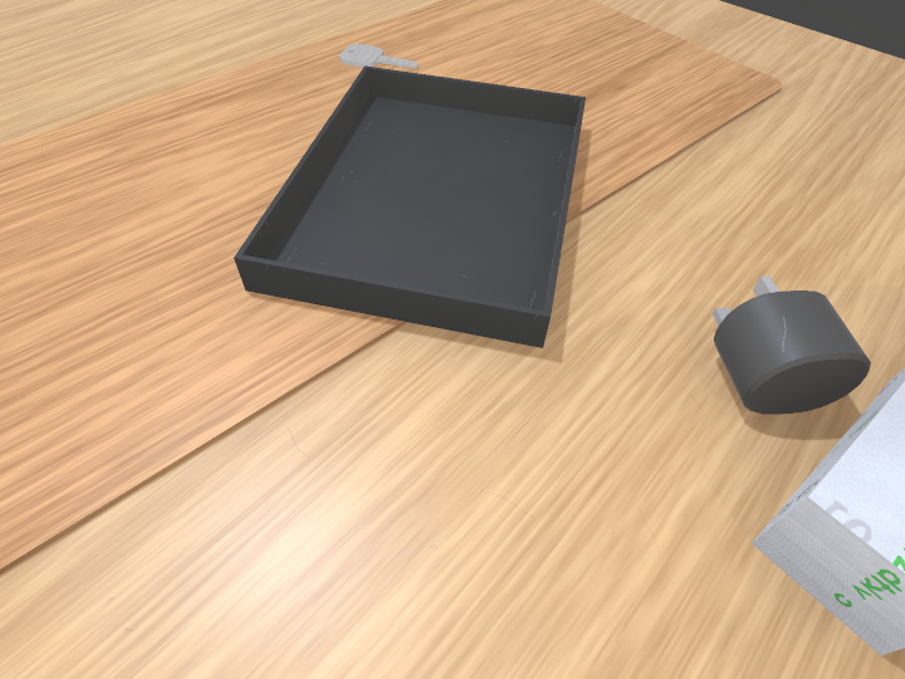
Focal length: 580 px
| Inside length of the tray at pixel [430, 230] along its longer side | 6.9 inches |
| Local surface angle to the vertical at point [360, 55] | 89 degrees |
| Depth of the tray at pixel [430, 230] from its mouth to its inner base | 0.7 inches |
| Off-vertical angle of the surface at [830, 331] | 85 degrees |
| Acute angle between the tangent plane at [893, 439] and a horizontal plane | 0 degrees |
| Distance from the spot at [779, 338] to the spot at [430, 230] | 6.5 inches |
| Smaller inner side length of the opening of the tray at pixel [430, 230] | 5.2 inches |
